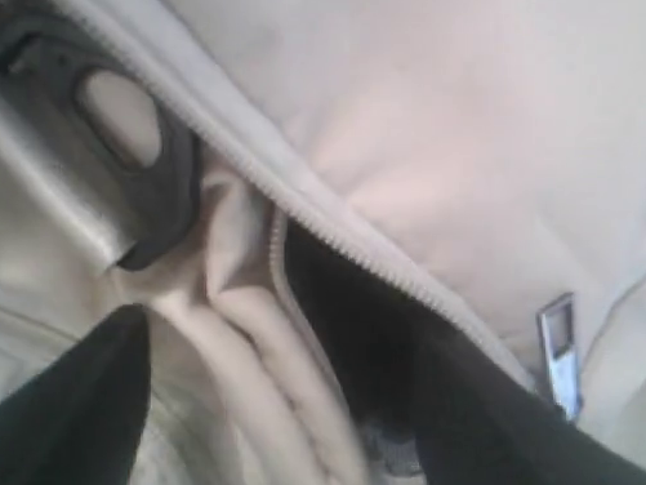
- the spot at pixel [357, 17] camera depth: 9.5 centimeters
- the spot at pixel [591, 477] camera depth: 7.5 centimeters
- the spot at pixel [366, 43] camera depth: 9.7 centimeters
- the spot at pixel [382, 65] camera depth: 9.9 centimeters
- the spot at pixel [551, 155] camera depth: 11.0 centimeters
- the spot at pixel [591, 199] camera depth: 11.6 centimeters
